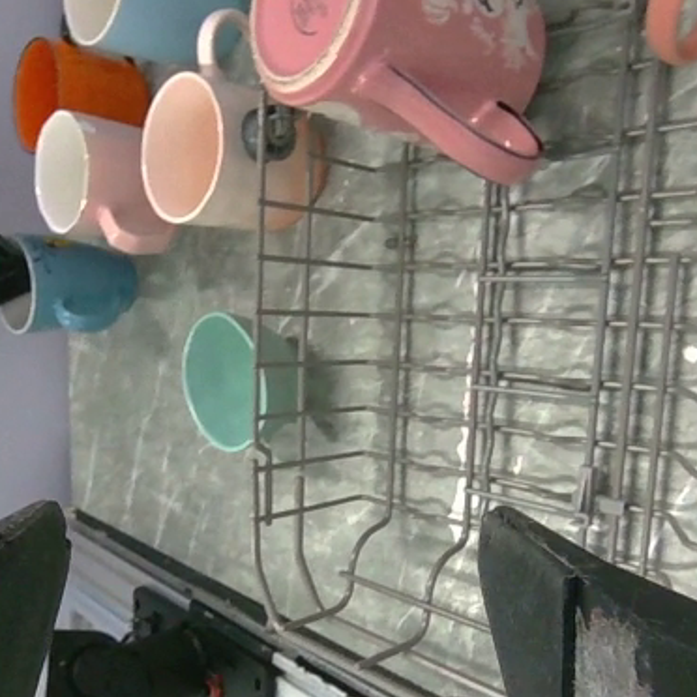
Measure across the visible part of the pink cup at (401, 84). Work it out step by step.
Real size ~ 13.1 cm
Opposite edges: (265, 84), (536, 84)
Apparent size = 536 - 265 = 271 px
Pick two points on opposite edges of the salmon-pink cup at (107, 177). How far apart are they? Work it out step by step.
Real size ~ 7.6 cm
Opposite edges: (95, 232), (120, 124)
Apparent size = sqrt((120 - 95)**2 + (232 - 124)**2) = 111 px
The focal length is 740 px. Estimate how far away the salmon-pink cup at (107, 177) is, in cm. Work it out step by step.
Depth = focal length * real size / apparent size = 740 * 7.6 / 111 = 50.7 cm
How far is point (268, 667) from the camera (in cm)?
57.2
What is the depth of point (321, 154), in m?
0.478
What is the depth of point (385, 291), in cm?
45.7
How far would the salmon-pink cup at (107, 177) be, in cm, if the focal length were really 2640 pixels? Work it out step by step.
Depth = focal length * real size / apparent size = 2640 * 7.6 / 111 = 180.8 cm
